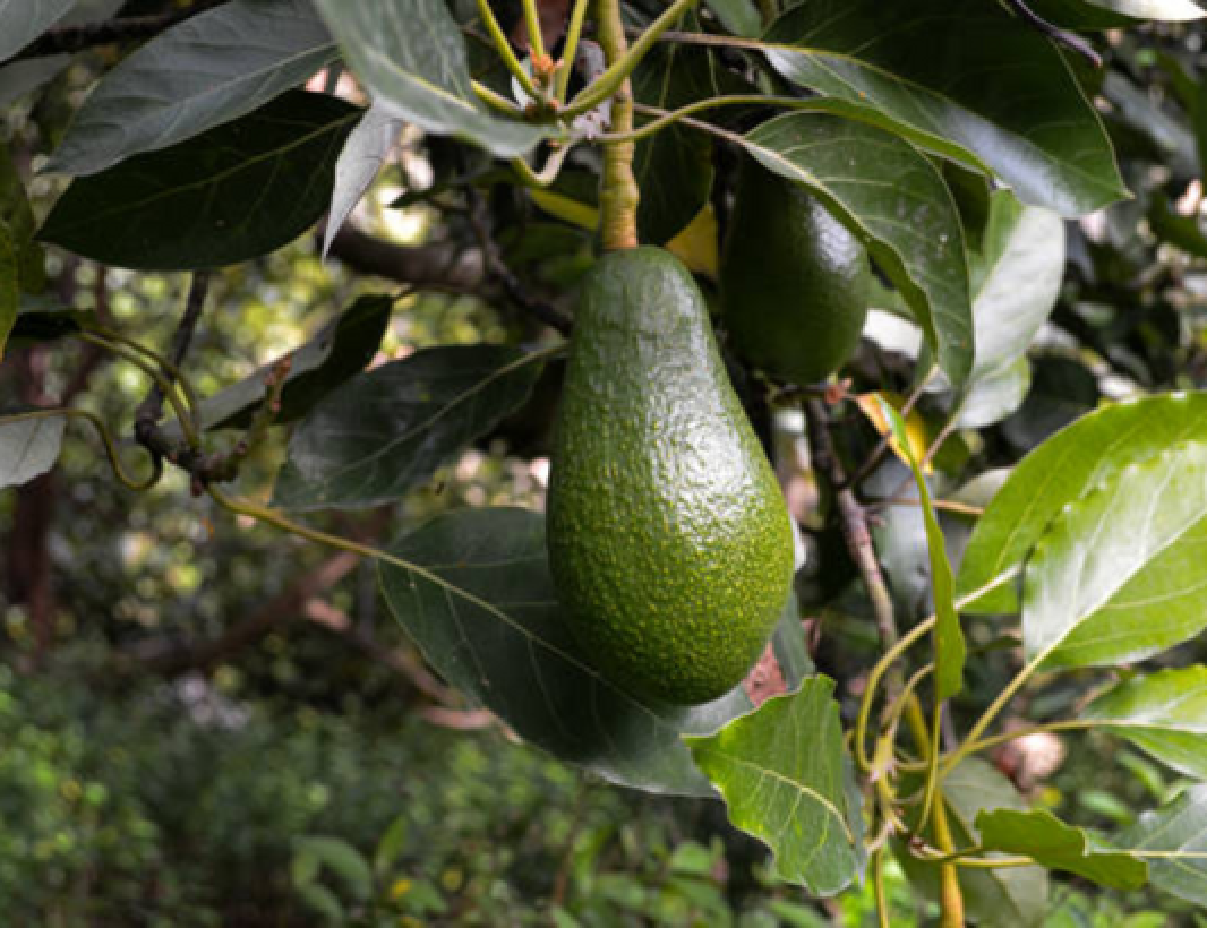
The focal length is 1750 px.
Between the sunlit leaf at (791, 786) and the green leaf at (533, 650), the more distant from the lens is the green leaf.
Between the spot at (882, 216) and the thin twig at (180, 351), the more distant from the lens is the thin twig at (180, 351).
Between the spot at (603, 322) and the spot at (207, 243), the more distant from the lens is the spot at (207, 243).
The spot at (1146, 419) lies at roughly 518 mm from the camera.
Between the thin twig at (180, 351) and the green leaf at (533, 650), the distance is 189 mm.
